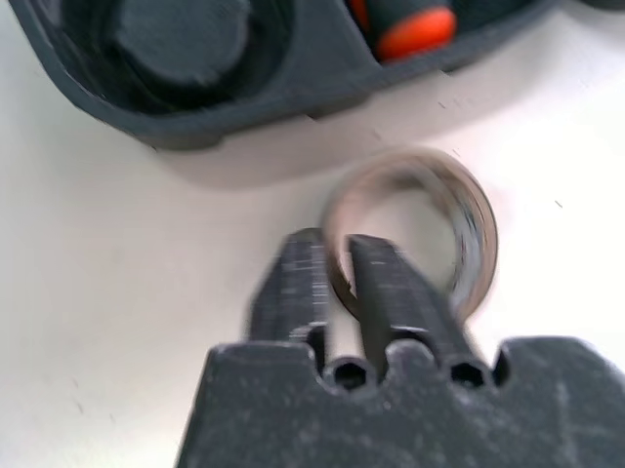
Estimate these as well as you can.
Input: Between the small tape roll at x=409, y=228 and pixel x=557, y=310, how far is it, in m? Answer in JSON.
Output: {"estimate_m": 0.057}
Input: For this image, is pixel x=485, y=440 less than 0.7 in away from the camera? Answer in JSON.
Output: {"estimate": false}
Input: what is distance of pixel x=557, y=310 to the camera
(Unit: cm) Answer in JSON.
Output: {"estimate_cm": 12.5}
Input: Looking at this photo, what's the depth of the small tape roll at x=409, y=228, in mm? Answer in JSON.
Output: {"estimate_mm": 118}
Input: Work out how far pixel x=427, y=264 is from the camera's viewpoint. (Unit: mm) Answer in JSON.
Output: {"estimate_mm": 119}
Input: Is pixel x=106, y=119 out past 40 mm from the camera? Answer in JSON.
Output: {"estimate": true}
